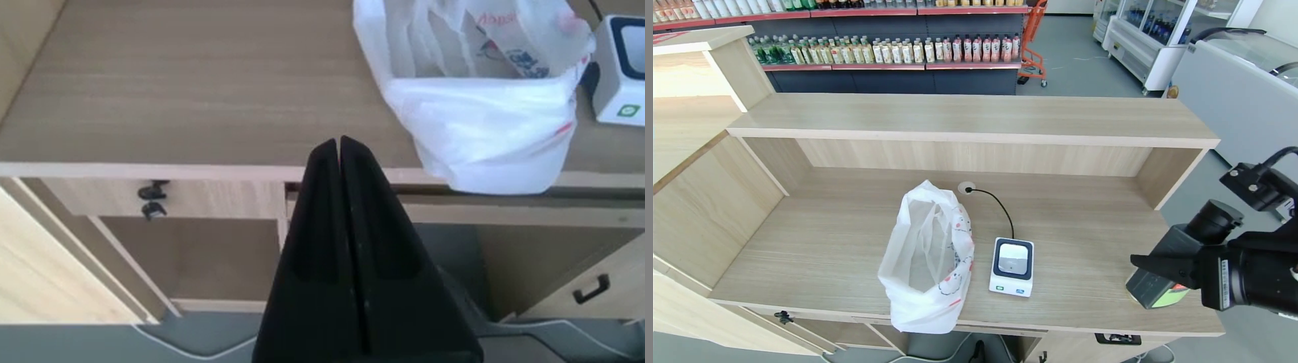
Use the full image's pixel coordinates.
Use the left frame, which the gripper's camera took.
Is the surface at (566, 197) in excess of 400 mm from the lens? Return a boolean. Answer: true
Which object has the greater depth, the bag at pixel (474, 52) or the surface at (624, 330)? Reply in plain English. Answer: The surface at (624, 330) sits farther back.
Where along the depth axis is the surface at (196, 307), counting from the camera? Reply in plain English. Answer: It's 1034 mm away.
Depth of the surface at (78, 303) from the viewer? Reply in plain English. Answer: The camera is 835 mm from the surface at (78, 303).
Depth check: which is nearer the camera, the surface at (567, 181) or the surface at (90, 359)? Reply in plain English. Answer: The surface at (567, 181) is closest.
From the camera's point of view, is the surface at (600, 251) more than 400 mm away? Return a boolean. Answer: true
